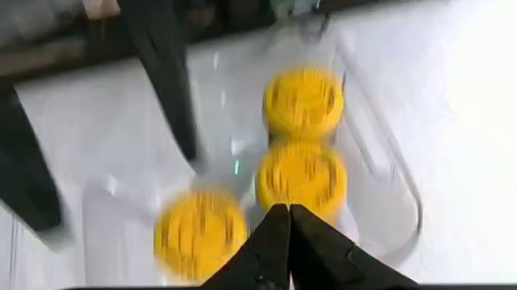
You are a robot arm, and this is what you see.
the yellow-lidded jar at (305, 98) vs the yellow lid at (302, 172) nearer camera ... yellow lid
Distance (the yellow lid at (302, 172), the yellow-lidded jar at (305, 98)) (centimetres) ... 5.3
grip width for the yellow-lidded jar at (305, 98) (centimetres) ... 4.8
